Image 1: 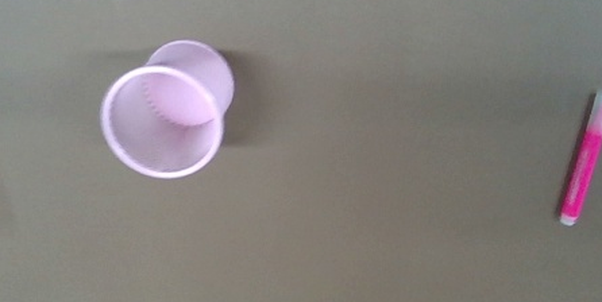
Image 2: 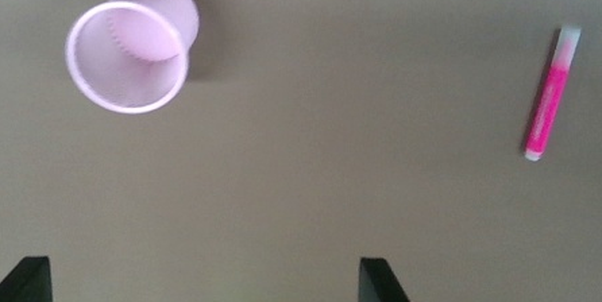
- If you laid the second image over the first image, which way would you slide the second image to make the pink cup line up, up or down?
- down
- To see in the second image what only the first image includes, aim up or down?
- up
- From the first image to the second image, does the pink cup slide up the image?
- yes
